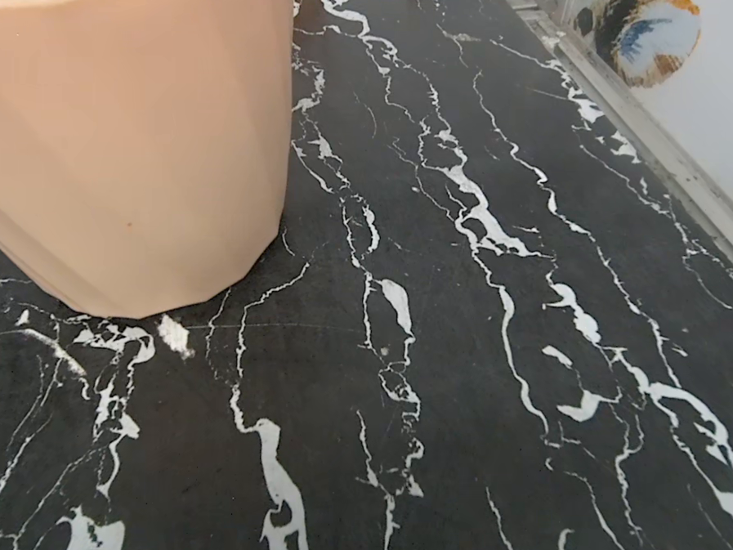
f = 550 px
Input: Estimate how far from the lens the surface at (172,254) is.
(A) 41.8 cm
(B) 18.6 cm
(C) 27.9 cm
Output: (B)
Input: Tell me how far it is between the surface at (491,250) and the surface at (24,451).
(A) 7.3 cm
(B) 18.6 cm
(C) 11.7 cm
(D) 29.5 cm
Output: (B)
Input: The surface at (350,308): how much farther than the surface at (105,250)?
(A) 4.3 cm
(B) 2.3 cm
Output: (A)
